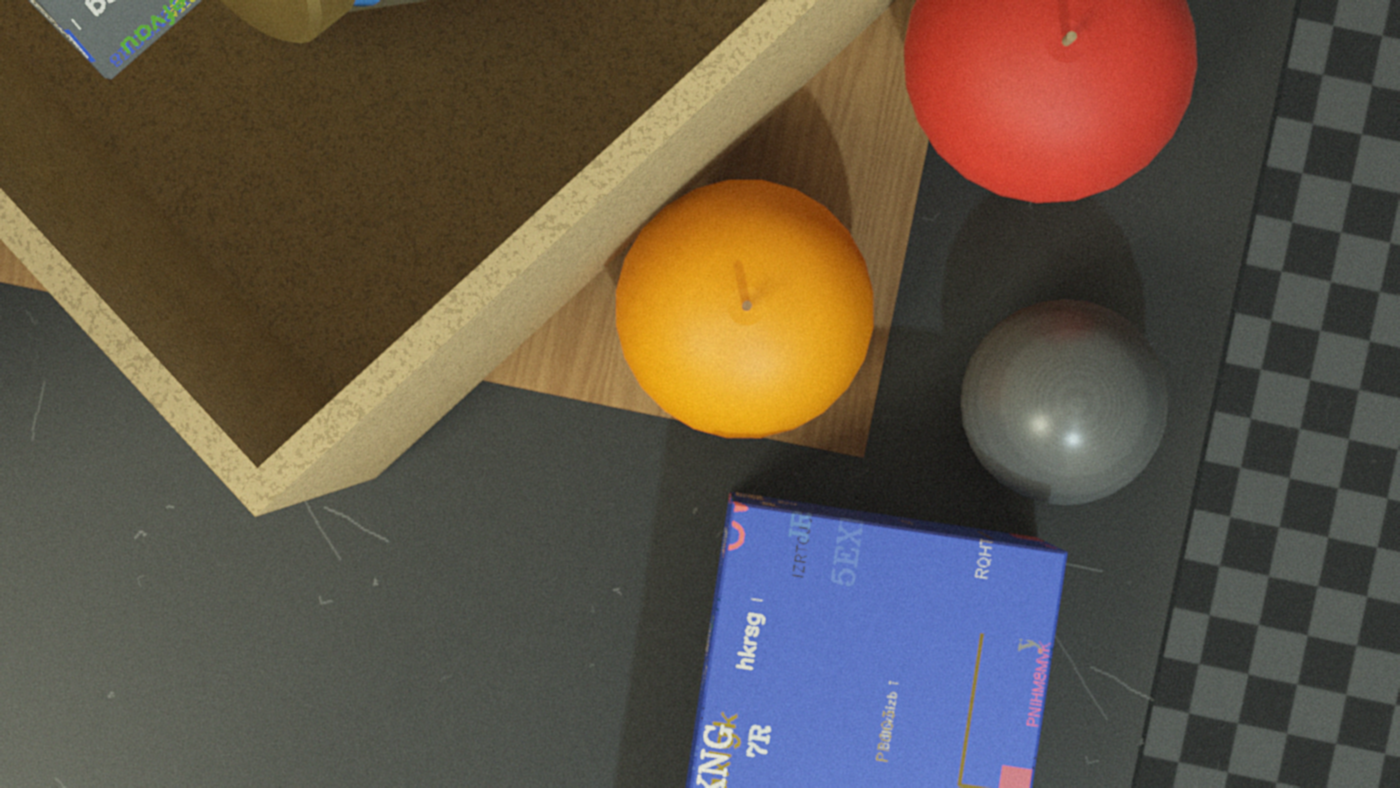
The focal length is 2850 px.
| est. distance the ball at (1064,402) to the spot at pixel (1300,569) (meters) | 0.747 |
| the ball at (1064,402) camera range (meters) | 0.760 |
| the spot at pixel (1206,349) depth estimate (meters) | 0.816 |
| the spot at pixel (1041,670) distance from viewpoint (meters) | 0.751 |
